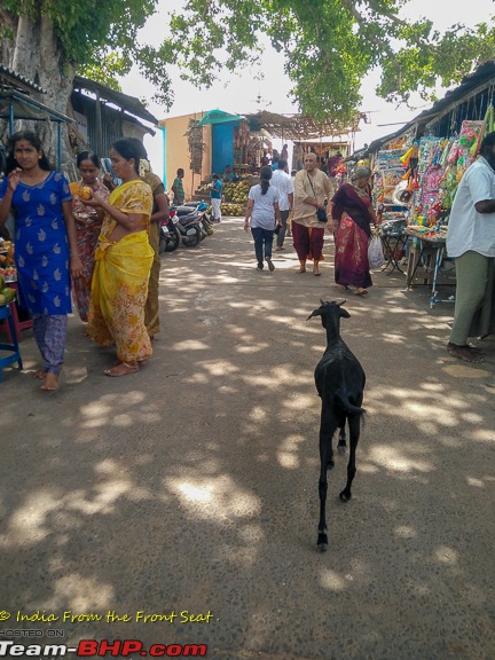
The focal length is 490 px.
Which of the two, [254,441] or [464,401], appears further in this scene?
[464,401]

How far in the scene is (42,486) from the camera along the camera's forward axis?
101 inches

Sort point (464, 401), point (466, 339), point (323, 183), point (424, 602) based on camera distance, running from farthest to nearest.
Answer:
point (323, 183), point (466, 339), point (464, 401), point (424, 602)

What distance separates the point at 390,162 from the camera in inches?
425

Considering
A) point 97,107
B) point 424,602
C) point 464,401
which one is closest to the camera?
point 424,602

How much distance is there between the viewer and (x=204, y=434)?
10.2 ft

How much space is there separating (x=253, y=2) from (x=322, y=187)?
438 inches

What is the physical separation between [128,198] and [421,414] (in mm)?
2698

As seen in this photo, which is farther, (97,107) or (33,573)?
(97,107)

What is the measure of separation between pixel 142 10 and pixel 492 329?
13510 mm

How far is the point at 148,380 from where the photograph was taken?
395 centimetres

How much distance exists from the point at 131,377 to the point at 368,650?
280cm

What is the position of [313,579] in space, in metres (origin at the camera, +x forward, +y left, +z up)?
(1.96, -0.26, -1.00)

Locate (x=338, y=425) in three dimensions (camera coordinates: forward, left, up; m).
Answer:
(2.21, -0.41, -0.43)

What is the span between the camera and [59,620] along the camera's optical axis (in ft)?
5.85

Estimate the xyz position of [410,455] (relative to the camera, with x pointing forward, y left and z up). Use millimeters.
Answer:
(2888, -968, -744)

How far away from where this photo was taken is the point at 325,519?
2311 millimetres

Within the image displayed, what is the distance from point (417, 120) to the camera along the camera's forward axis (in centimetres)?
902

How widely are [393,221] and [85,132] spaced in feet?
35.1

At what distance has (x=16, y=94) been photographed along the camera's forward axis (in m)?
6.17

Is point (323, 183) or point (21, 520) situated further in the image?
point (323, 183)

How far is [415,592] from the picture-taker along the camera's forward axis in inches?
75.1

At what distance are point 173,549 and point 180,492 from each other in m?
0.42
